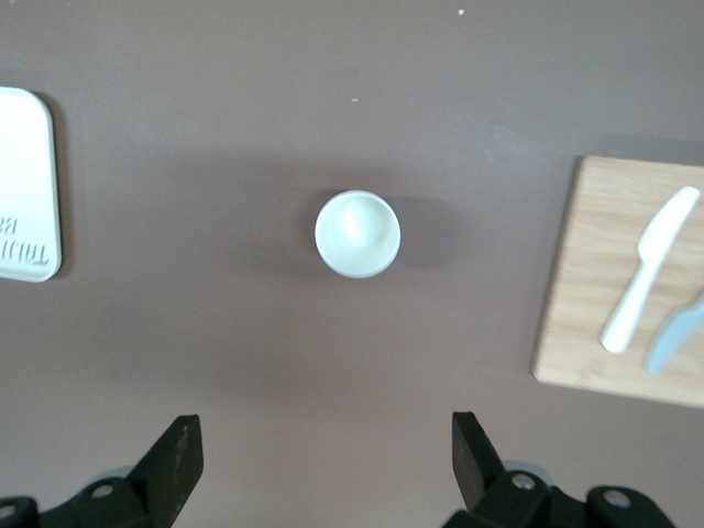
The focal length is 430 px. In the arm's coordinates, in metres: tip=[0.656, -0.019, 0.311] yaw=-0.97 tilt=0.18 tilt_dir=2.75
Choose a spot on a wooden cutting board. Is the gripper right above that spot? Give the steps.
Wooden cutting board: pixel (598, 297)
Going straight down, the gripper lands at: (384, 260)
Offset right in the picture ~ 0.218 m
Offset up in the picture ~ -0.033 m
Picture right, in the arm's axes = (cos(yaw), sin(yaw)) = (cos(-0.97), sin(-0.97)) = (0.565, -0.825)
Picture up, in the arm's axes = (-sin(yaw), cos(yaw)) = (0.825, 0.565)
Move = offset right * picture right + offset up * picture up = 0.218 * (0.565, -0.825) + (-0.033) * (0.825, 0.565) = (0.096, -0.198) m
New position = tip + move = (0.656, -0.019) + (0.096, -0.198) = (0.752, -0.217) m
Length of the move = sqrt(0.096**2 + (-0.198)**2) = 0.220 m
Lined up (within 0.02 m)? 0.220 >= 0.02, so no
